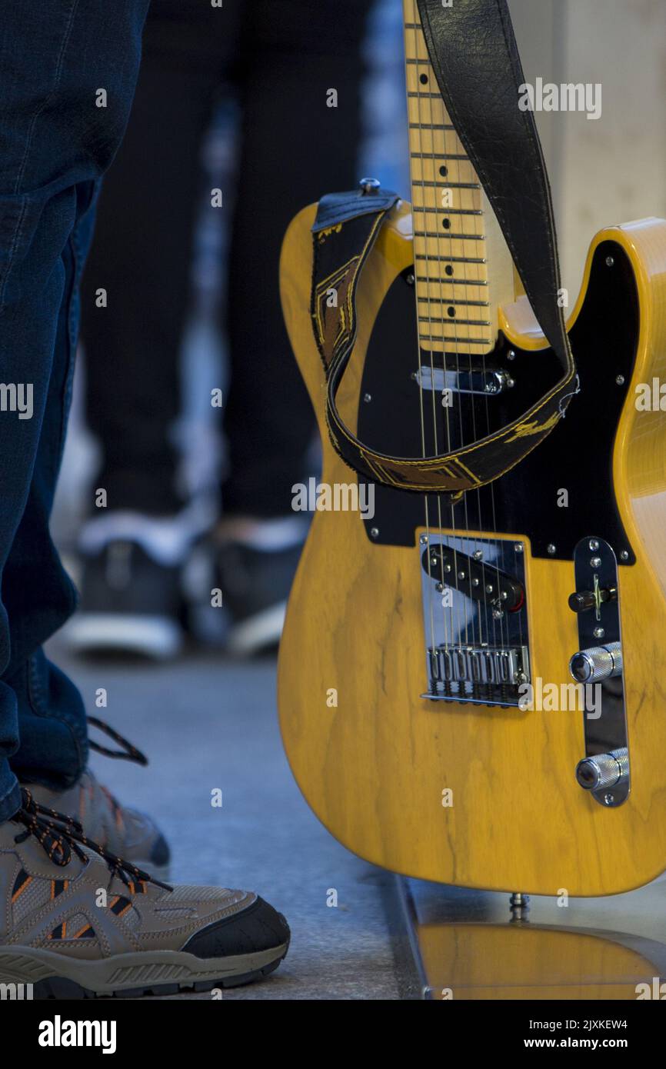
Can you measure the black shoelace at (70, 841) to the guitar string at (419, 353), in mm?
351

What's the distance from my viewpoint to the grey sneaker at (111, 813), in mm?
1289

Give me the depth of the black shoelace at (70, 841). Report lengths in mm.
1131

